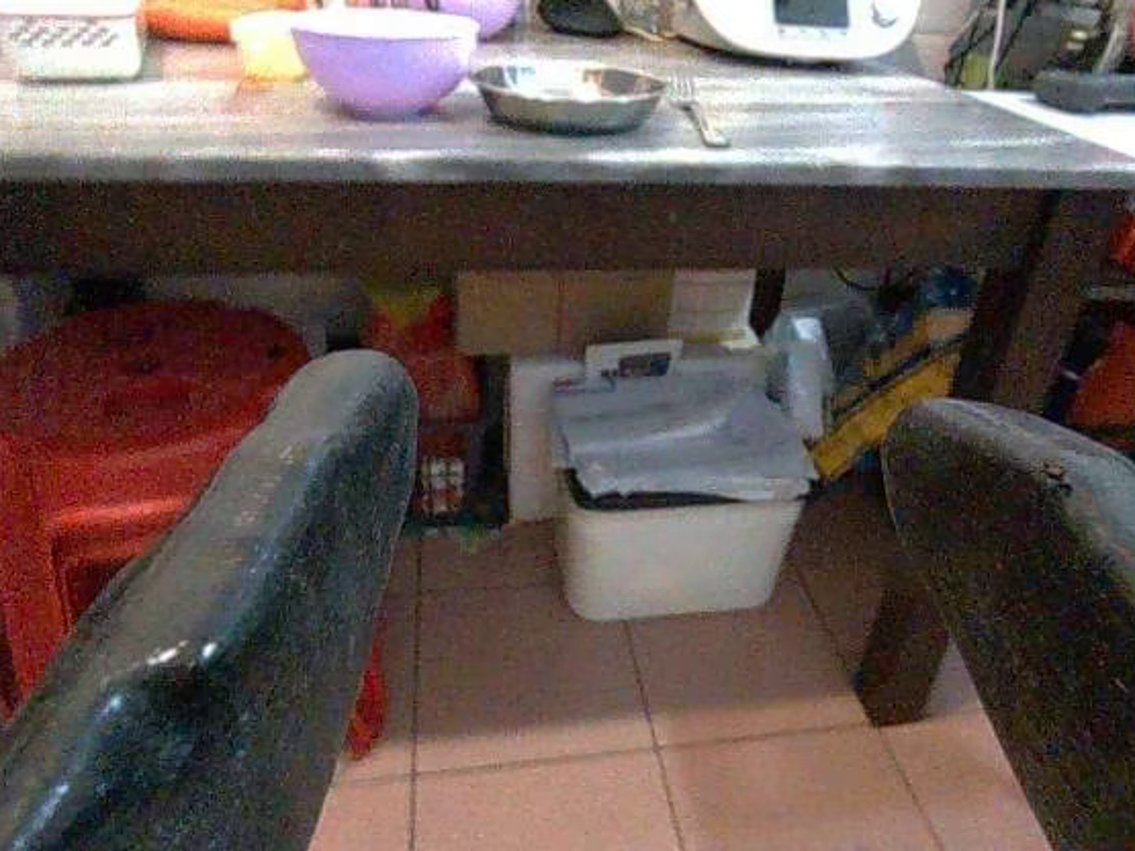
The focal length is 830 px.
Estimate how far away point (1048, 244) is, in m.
0.68
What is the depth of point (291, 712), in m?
0.07
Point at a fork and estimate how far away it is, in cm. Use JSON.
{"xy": [716, 144], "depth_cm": 61.4}
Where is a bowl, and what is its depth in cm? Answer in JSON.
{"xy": [426, 48], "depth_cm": 59.0}
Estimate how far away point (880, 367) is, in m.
1.18
